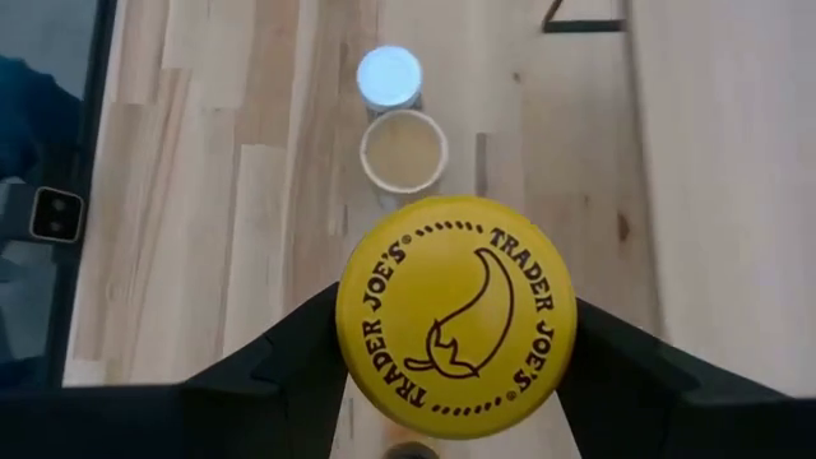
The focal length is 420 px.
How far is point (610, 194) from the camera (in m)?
0.382
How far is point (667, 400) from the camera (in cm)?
6.0
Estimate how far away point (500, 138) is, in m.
0.390
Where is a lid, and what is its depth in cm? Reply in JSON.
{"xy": [351, 334], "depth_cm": 8.1}
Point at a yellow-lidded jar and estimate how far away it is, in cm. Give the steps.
Pixel: (455, 316)
Endpoints: (335, 318), (576, 318)
Size in pixels = 576 − 335 = 241 px
True size ≈ 4.8 cm
Distance = focal length × true size ÷ size in pixels = 420 × 4.8 ÷ 241 = 8.4 cm
